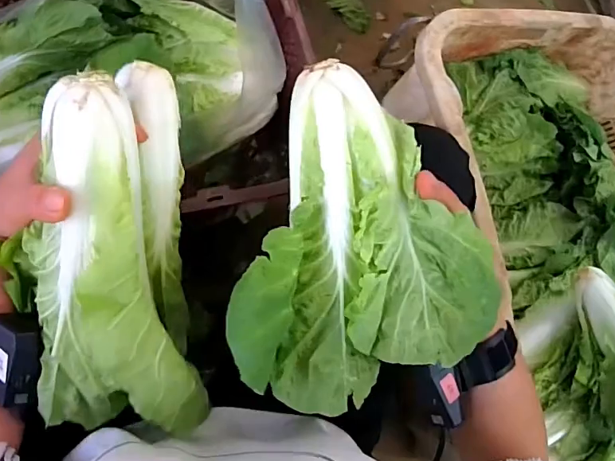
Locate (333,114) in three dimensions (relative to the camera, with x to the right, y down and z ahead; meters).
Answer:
(0.017, -0.072, 0.301)

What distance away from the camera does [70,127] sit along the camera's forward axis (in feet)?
0.755

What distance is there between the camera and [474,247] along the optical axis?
0.326 metres

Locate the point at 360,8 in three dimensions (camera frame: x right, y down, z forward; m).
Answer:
(0.108, -0.414, 0.851)

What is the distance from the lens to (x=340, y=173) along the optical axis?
0.305 meters

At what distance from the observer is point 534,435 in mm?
370

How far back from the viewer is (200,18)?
516 millimetres

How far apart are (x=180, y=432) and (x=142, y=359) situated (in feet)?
0.269

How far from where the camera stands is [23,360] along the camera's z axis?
0.273 m

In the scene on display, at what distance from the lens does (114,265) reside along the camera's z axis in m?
0.253

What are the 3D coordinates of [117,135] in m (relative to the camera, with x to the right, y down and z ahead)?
(-0.101, -0.051, 0.245)

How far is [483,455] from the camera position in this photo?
377 mm

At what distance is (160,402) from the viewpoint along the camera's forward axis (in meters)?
0.294
